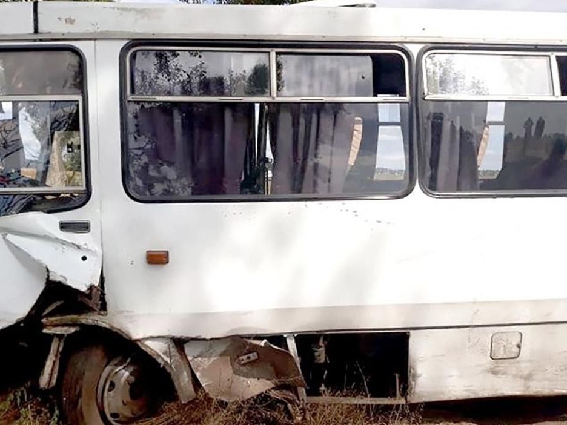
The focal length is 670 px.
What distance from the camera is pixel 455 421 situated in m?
4.88

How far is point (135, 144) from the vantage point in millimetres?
4060

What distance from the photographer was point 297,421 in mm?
4313

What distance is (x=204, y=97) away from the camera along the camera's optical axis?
4114 millimetres

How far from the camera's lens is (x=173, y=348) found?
412cm

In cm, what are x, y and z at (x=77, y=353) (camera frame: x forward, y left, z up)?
(416, 128, -88)

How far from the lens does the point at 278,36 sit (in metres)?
4.12

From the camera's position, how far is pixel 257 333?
416 cm

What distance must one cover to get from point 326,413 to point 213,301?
105 cm

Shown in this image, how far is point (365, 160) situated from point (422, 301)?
0.97m

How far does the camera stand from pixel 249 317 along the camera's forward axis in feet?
13.5

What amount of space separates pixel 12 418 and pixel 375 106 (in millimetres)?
3129

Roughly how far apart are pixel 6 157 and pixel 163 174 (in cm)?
95

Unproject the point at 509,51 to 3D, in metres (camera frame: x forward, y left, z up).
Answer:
(4.35, -1.47, 1.04)

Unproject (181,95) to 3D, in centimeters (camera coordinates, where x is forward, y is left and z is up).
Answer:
(409, 62, 71)

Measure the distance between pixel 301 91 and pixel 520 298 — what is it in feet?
6.35

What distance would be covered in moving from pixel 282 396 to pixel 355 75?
2.11 meters

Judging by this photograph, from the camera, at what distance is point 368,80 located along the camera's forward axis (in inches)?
168
